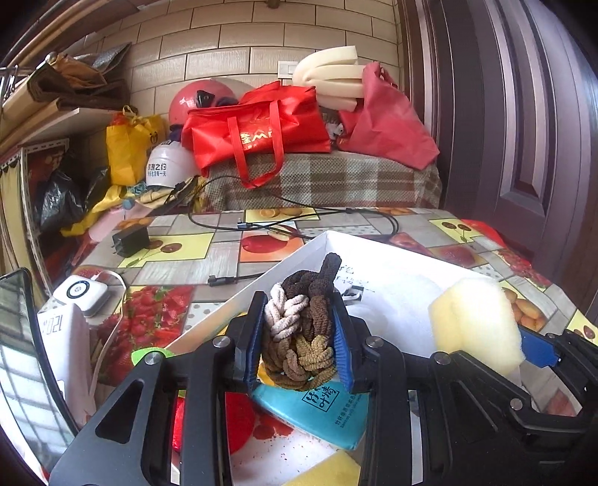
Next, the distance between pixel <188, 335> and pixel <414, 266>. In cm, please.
25.4

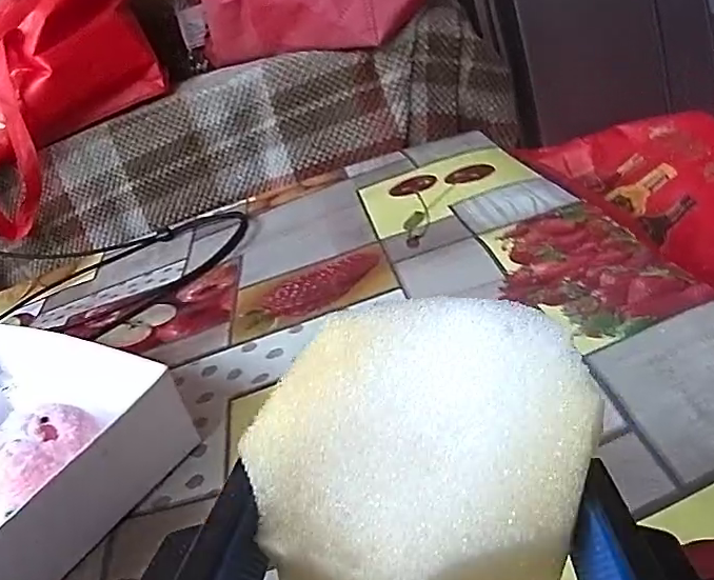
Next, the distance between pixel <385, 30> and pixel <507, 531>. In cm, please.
60.0

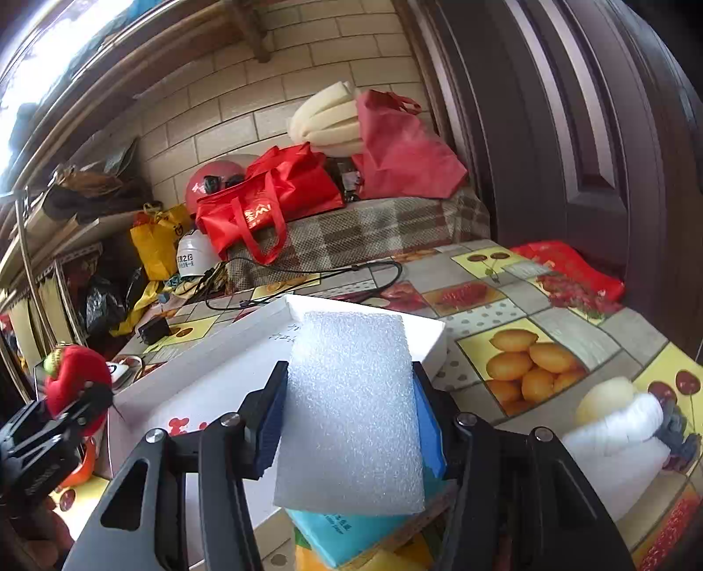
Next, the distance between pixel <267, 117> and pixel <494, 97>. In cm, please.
78.2

